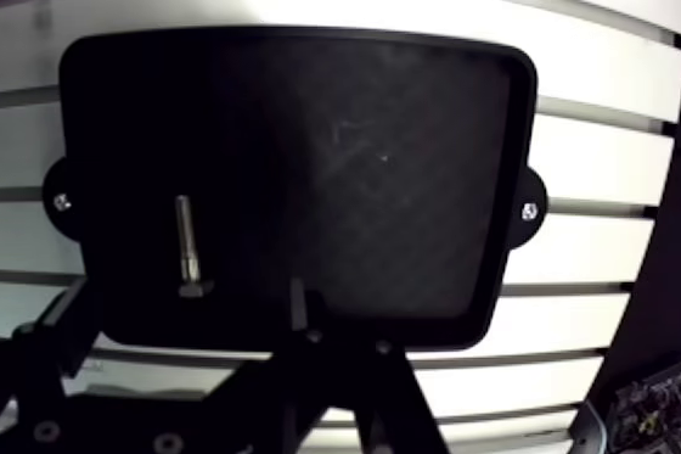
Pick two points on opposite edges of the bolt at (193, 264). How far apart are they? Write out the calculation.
Real size ≈ 3.8 cm
Edge pixels: (191, 214), (196, 298)
Size in pixels = √((196 - 191)² + (298 - 214)²) = 84 px
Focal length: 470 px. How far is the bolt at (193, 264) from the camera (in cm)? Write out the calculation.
Depth = focal length × real size / size in pixels = 470 × 3.8 / 84 = 21.3 cm
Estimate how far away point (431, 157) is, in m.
0.20
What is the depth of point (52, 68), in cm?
18.6
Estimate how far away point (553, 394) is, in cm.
26.3
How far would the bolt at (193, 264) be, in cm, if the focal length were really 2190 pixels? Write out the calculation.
Depth = focal length × real size / size in pixels = 2190 × 3.8 / 84 = 99.1 cm
